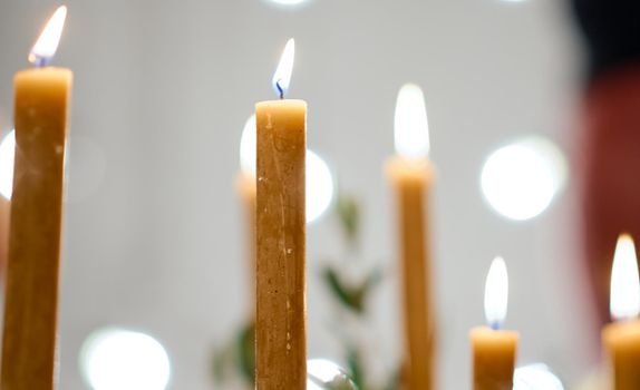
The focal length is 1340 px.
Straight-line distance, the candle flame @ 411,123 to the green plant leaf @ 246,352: 5.6 inches.
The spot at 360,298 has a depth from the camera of 26.2 inches.
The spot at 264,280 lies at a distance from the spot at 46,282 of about 2.9 inches.
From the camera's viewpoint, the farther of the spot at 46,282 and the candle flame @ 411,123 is the candle flame @ 411,123.
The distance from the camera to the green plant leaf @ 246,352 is 26.7 inches.
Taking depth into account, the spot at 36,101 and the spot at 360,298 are 9.8 inches apart.
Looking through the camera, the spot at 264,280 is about 18.1 inches away.
